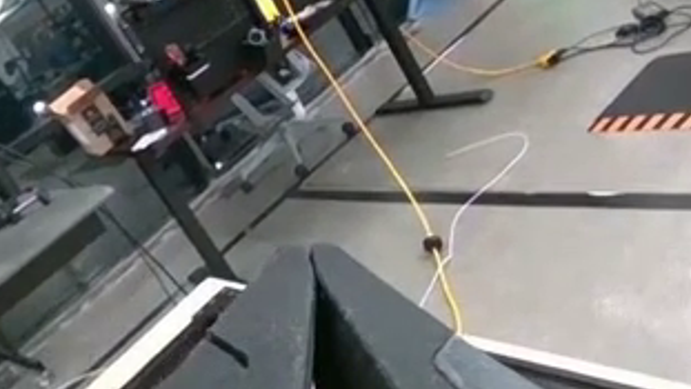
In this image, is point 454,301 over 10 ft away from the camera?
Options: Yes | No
No
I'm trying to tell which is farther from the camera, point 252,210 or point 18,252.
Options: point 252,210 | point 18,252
point 252,210
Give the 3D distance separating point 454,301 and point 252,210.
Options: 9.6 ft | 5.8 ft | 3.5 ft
5.8 ft
